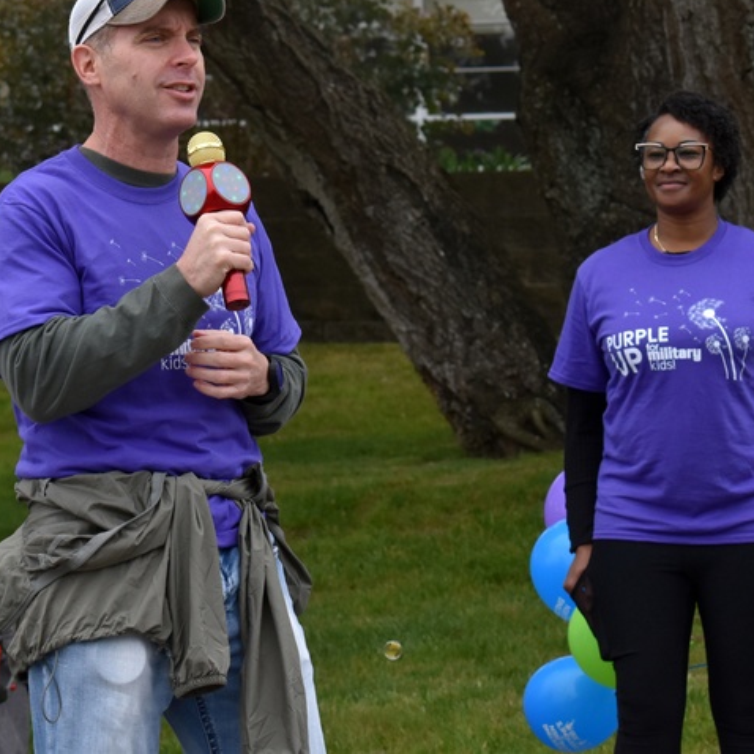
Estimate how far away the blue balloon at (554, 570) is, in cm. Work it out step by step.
Opposite edges: (561, 519), (563, 621)
True span ≈ 27.2 cm
Span in the image = sqrt((563 - 561)^2 + (621 - 519)^2) = 102 px
Focal length ≈ 2070 px
Depth = focal length * true span / span in the image = 2070 * 27.2 / 102 = 552.0 cm
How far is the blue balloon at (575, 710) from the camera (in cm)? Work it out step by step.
Opposite edges: (569, 655), (569, 753)
True span ≈ 26.2 cm
Span in the image = 753 - 655 = 98 px
Depth = focal length * true span / span in the image = 2070 * 26.2 / 98 = 553.4 cm
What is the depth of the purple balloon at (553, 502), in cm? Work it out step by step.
Opposite edges: (557, 474), (559, 522)
True span ≈ 13.6 cm
Span in the image = sqrt((559 - 557)^2 + (522 - 474)^2) = 48 px
Depth = focal length * true span / span in the image = 2070 * 13.6 / 48 = 586.5 cm
